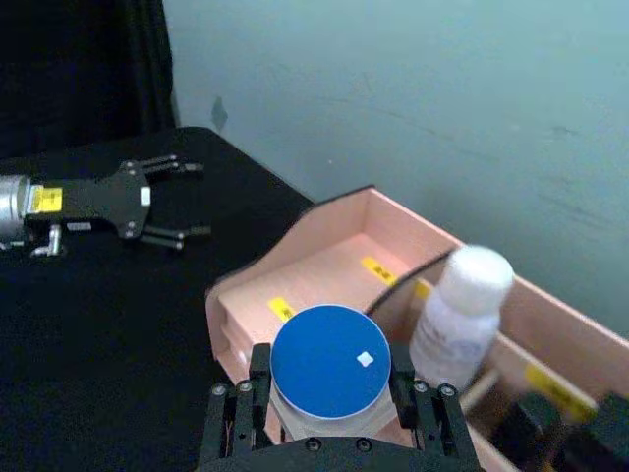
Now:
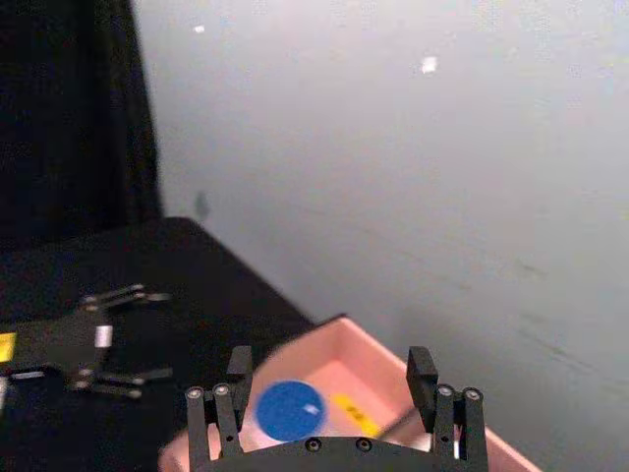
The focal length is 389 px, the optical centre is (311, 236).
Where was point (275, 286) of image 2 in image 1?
[295, 187]
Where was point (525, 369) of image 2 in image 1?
[544, 234]
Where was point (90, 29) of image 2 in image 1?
out of view
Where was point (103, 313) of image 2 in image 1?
[143, 177]
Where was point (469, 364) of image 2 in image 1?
[488, 237]
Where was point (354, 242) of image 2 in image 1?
[379, 128]
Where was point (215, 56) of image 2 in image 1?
out of view
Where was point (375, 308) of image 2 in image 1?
[398, 194]
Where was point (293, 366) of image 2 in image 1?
[324, 231]
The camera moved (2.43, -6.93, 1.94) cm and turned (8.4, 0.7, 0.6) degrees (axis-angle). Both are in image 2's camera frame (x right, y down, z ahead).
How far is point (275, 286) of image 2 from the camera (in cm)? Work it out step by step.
Same point in image 1: (295, 187)
Lens distortion: small
With the camera's turn undone = (295, 187) rotated by (-8.4, -0.7, -0.6) degrees = (290, 244)
Disparity in y = 244 - 286 = -42 px
Pixels from centre = 244 - 236 = 8 px
Depth = (focal length * move down - pixels from centre * move ahead) / disparity = (389 * (-6.93) - 8 * 1.94) / (-42) = (-2695.77 - 15.52) / (-42) = -2711.29 / (-42) = 64.6 cm
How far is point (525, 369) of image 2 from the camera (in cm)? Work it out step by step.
Same point in image 1: (544, 234)
Lens distortion: small
With the camera's turn undone = (544, 234) rotated by (-8.4, -0.7, -0.6) degrees = (540, 289)
Disparity in y = 289 - 369 = -80 px
Pixels from centre = 289 - 236 = 53 px
Depth = (focal length * move down - pixels from centre * move ahead) / disparity = (389 * (-6.93) - 53 * 1.94) / (-80) = (-2695.77 - 102.82) / (-80) = -2798.59 / (-80) = 35.0 cm
